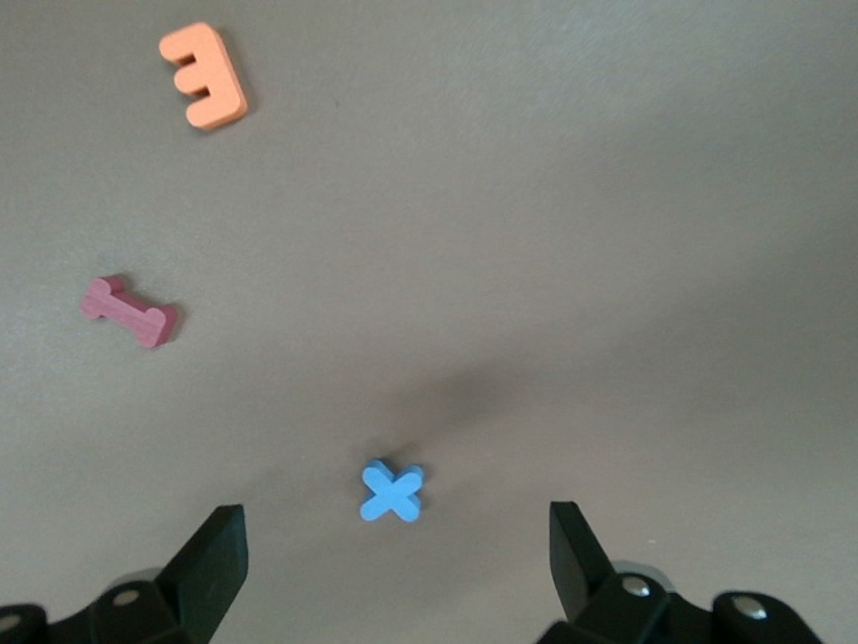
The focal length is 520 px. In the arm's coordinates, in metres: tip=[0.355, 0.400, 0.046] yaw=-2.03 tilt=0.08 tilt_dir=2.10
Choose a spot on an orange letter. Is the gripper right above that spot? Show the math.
Orange letter: at (195, 47)
Spot straight below the gripper: (410, 445)
Error right in the picture ≈ -0.072 m
Error up in the picture ≈ 0.152 m
Picture right, in the arm's axes = (cos(yaw), sin(yaw)) = (cos(-2.03), sin(-2.03)) = (-0.443, -0.896)
Picture up, in the arm's axes = (-sin(yaw), cos(yaw)) = (0.896, -0.443)
Move = error right × picture right + error up × picture up = -0.072 × (-0.443, -0.896) + 0.152 × (0.896, -0.443) = (0.168, -0.003) m
Target = tip + move = (0.355, 0.400) + (0.168, -0.003) = (0.523, 0.397) m
Length of the move = √(0.168² + (-0.003)²) = 0.168 m
Lined up (within 0.02 m)? 0.168 ≥ 0.02, so no
